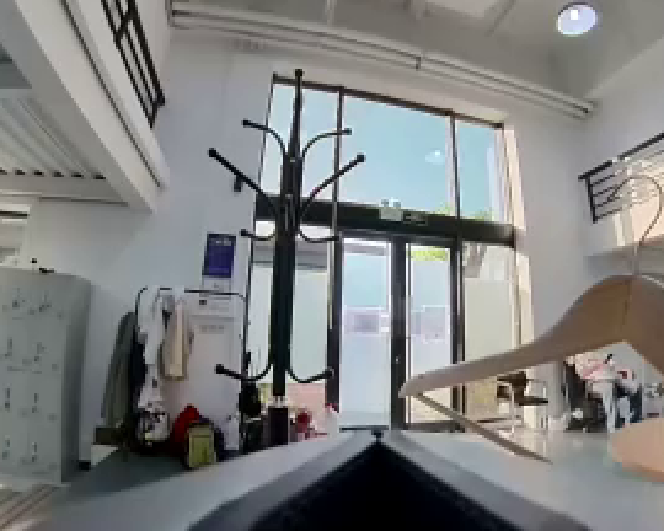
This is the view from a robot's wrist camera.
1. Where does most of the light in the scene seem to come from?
Most of it seems to be daylight coming through the tall window and glass doors at the back.
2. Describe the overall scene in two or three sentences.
This is a bright, high-ceilinged indoor space with white walls and a tall, dark-framed window and glass doors at the back. A black coat stand with curved arms stands left of centre, and a wooden clothes hanger is close to the camera on the right. Clothes on a rail, bags and a pale locker-like cabinet are on the left, and chairs are in the background on the right.
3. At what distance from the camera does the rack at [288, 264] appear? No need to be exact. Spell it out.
Eighty centimetres.
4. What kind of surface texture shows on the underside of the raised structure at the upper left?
It has a ridged, corrugated look with parallel lines.
